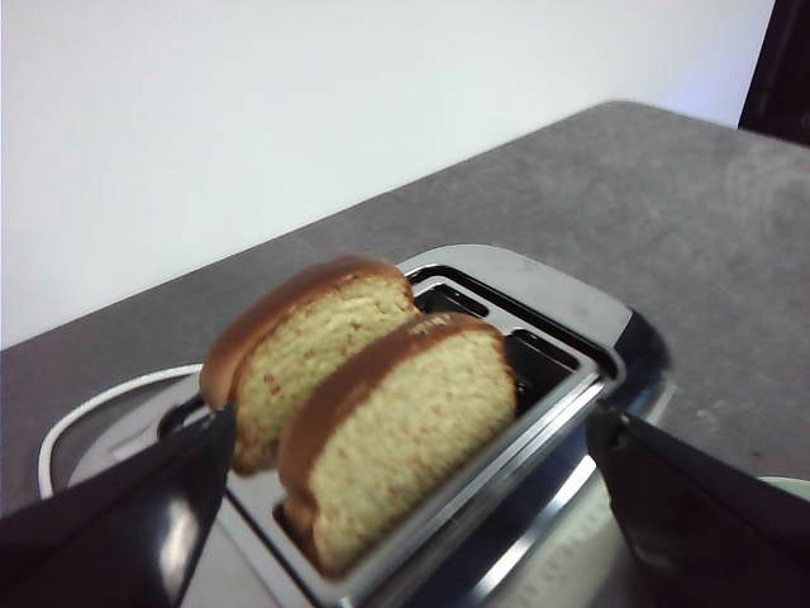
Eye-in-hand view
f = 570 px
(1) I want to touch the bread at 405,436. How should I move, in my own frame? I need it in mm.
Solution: 3 to the left, 47 down and 66 forward
